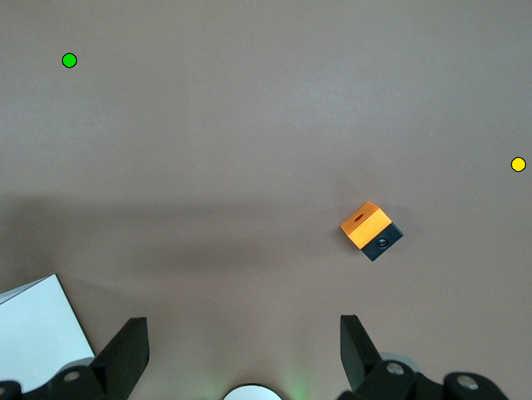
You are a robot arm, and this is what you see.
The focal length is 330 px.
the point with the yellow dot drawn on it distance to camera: 59.8 centimetres
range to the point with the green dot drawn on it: 59.7 centimetres
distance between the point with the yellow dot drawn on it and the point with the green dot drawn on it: 85.0 centimetres
